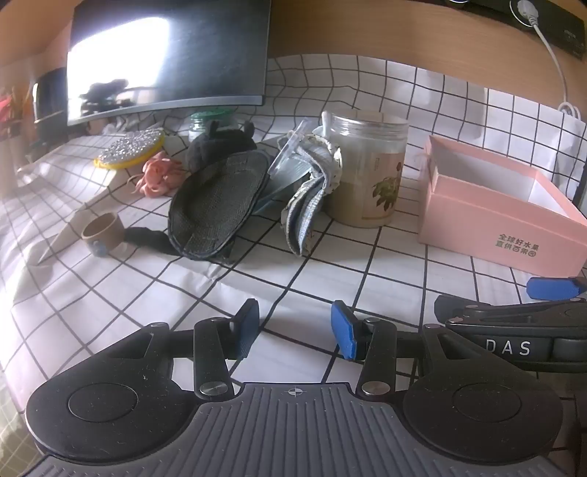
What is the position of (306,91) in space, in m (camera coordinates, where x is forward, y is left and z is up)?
(0.418, -0.019, 0.262)

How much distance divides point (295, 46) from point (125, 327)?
0.513m

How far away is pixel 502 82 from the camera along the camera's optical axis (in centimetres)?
29.7

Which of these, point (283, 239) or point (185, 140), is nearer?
point (283, 239)

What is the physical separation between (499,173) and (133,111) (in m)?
0.677

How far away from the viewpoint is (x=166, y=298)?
0.560 ft

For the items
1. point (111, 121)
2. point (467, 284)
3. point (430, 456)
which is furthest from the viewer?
point (111, 121)

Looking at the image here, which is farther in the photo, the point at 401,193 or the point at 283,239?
the point at 401,193

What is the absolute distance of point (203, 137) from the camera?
0.288 metres

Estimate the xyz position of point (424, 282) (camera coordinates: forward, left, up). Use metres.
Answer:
(0.191, -0.098, -0.029)

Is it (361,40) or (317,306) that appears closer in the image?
(317,306)

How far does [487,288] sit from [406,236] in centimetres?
9.0

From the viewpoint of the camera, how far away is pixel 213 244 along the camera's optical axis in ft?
0.667

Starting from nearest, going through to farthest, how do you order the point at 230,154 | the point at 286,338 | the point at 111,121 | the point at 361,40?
the point at 286,338, the point at 230,154, the point at 361,40, the point at 111,121

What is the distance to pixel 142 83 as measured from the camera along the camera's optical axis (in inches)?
16.24

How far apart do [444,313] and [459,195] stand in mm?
102

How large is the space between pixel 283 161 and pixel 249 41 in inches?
9.57

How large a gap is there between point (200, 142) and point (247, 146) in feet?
0.181

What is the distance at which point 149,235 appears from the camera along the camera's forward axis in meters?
0.227

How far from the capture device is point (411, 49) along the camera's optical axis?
0.340m

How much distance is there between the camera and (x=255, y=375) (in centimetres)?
12.9

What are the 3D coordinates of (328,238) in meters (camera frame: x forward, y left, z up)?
(0.234, -0.028, 0.005)

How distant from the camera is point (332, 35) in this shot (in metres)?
0.380
